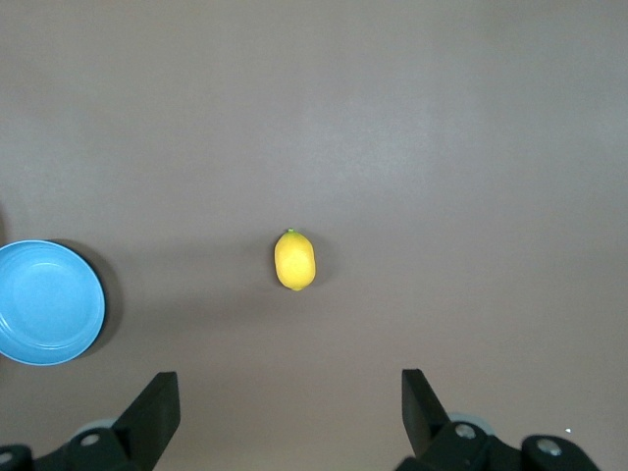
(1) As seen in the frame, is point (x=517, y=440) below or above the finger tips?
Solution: Below.
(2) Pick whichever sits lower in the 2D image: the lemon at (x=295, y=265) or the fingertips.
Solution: The fingertips.
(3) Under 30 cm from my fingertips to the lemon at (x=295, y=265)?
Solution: No.
